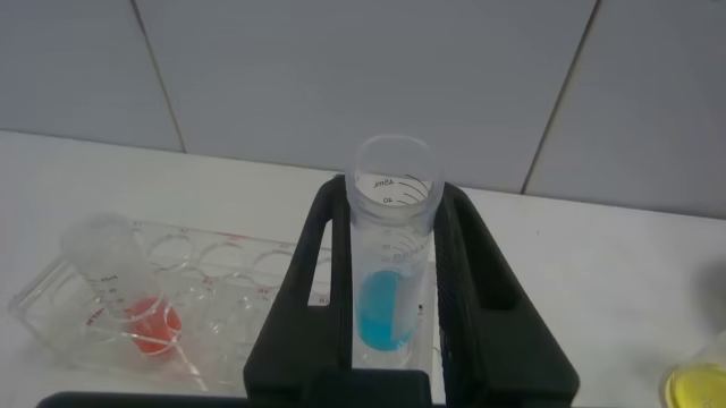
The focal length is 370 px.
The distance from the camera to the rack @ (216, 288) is 27.0 centimetres.
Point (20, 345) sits 27.3 centimetres from the camera.
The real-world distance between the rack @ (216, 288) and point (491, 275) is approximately 23.3 centimetres.
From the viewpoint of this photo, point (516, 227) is 36.5 centimetres away.
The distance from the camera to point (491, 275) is 8.6 centimetres.
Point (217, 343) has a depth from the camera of 24.9 centimetres.
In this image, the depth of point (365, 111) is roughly 37.3 centimetres.
